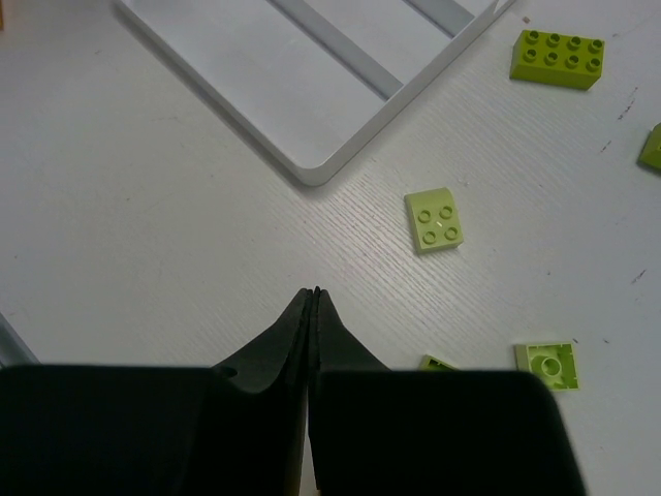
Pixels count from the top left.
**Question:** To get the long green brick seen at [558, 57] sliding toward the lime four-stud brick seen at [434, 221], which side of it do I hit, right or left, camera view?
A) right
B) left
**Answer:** A)

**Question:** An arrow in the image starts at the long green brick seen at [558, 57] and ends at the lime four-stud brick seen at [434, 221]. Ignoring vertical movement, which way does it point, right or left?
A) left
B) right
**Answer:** A)

